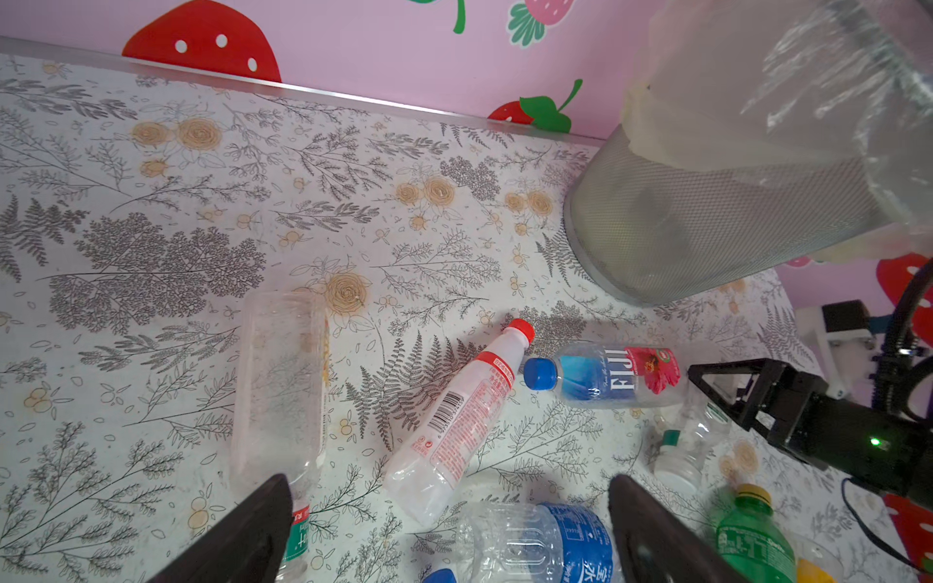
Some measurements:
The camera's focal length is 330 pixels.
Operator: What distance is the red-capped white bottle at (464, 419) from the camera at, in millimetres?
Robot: Its depth is about 270 millimetres.
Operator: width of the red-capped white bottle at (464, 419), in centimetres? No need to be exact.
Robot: That'd be about 5 centimetres.
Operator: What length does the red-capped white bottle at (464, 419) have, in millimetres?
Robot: close to 194 millimetres
